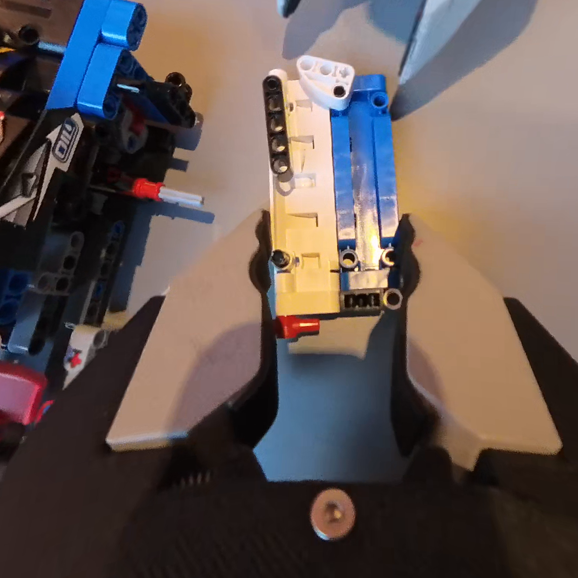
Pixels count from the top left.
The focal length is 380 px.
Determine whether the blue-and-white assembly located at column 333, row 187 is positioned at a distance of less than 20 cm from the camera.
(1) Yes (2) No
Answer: (1)
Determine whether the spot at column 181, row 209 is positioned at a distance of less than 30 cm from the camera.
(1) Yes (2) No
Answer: (1)
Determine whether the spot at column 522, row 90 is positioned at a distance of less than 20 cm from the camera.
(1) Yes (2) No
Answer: (1)
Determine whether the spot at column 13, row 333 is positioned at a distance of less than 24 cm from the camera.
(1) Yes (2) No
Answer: (1)
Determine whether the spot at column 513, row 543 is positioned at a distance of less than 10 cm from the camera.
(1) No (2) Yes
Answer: (2)
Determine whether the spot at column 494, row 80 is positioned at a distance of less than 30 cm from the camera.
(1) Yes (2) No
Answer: (1)
